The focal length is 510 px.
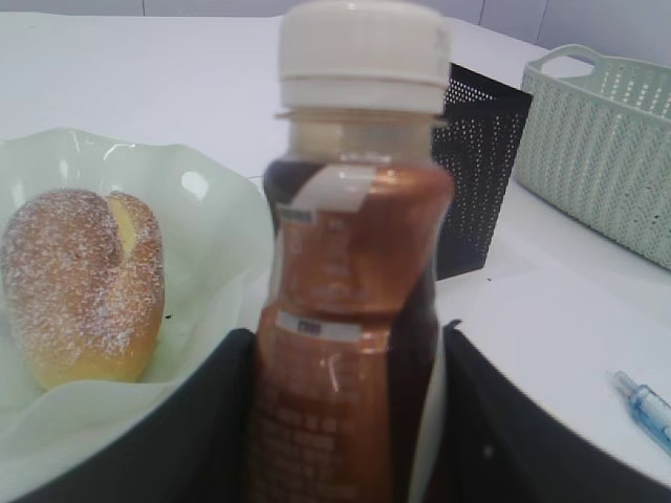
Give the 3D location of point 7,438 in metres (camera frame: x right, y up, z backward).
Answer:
(-0.119, -0.074, -0.188)

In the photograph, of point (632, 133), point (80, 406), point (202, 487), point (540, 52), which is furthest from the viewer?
point (540, 52)

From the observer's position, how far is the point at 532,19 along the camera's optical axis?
108.8cm

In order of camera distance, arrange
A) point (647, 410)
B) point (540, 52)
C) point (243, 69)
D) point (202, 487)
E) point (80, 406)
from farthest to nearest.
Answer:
point (540, 52) → point (243, 69) → point (647, 410) → point (80, 406) → point (202, 487)

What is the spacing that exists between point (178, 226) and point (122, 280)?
8.6cm

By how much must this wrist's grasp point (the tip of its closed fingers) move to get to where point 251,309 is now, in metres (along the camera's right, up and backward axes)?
(-0.045, -0.006, -0.138)

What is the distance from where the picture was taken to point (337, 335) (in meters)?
0.085

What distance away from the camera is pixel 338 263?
8.4cm

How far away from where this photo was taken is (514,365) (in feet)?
0.820

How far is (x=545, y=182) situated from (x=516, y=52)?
0.520 meters

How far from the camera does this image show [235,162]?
1.330 feet

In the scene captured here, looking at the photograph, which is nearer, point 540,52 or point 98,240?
point 98,240

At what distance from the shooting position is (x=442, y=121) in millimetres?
242

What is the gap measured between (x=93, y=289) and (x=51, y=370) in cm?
3.1

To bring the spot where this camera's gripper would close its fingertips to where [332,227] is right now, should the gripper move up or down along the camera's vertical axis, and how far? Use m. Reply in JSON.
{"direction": "up", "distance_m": 0.033}

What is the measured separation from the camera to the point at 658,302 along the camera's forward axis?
0.302 metres

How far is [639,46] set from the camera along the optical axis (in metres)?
0.869

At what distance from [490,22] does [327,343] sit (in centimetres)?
125.7

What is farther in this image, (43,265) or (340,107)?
(43,265)

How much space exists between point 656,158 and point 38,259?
13.02 inches

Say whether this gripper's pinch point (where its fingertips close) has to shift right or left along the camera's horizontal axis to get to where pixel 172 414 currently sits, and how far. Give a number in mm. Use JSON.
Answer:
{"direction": "left", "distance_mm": 28}

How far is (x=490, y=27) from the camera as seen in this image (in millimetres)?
1181

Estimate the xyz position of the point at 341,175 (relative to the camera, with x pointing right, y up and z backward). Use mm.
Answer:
(1, 9, -82)

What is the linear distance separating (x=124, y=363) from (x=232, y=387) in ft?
0.382

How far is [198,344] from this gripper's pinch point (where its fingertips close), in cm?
12.5

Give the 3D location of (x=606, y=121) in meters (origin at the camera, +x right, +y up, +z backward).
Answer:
(0.175, 0.073, -0.336)

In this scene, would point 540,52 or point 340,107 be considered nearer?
point 340,107
